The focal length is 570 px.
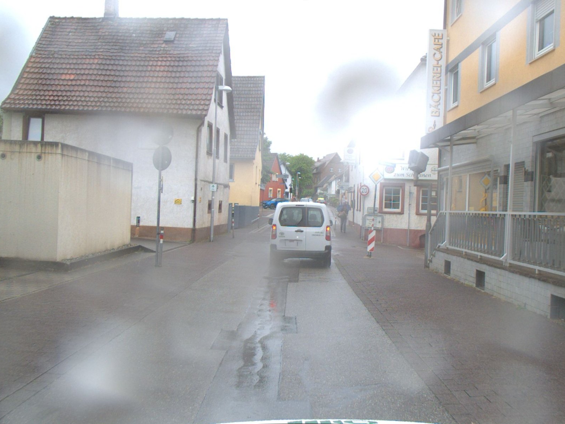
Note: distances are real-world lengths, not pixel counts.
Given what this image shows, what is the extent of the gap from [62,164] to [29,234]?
1.56m

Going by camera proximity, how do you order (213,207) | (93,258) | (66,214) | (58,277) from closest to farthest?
(58,277) < (66,214) < (93,258) < (213,207)

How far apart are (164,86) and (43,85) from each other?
5417 millimetres

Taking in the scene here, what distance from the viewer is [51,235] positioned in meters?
12.3

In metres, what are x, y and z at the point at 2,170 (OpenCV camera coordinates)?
(-5.78, -0.81, 11.99)

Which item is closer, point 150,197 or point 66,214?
point 66,214

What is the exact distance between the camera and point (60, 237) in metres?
12.4

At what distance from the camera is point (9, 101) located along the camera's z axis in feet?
81.7

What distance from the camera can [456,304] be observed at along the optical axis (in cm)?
952

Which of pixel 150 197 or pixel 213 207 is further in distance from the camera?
pixel 213 207

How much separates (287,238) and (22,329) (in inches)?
377

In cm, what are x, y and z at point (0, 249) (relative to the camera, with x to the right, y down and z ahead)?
(-597, 76, 1232)

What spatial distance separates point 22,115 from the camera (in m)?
24.5

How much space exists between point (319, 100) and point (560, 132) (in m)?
10.8

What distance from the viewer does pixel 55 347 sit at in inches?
240

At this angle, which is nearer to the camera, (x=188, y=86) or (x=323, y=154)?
(x=323, y=154)

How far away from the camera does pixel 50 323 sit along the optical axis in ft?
23.9

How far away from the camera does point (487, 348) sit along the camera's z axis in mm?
6446

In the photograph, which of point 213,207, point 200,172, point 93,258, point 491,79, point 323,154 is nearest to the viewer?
point 93,258

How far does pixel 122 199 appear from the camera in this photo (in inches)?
671

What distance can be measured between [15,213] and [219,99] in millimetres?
13550

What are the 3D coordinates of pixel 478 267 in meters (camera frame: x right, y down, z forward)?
(3.96, 1.06, 11.40)

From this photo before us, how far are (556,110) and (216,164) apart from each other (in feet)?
51.6
